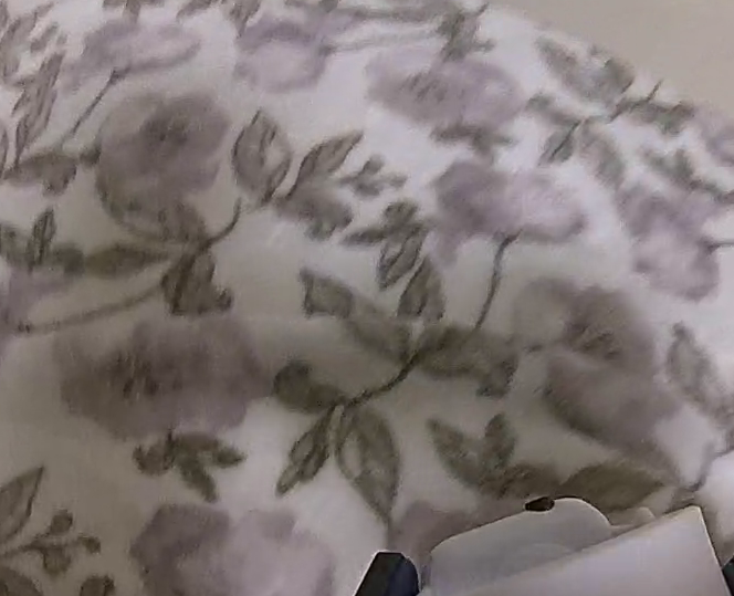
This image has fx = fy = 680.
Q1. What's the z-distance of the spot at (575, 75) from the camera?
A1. ~34.5 cm

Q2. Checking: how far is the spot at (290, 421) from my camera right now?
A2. ~22.8 cm

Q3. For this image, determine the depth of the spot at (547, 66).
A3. ~34.6 cm

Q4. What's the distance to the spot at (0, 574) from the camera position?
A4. ~19.3 cm

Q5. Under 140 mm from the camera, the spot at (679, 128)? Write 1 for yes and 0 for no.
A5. 0

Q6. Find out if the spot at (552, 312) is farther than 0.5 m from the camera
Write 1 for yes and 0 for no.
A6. 0

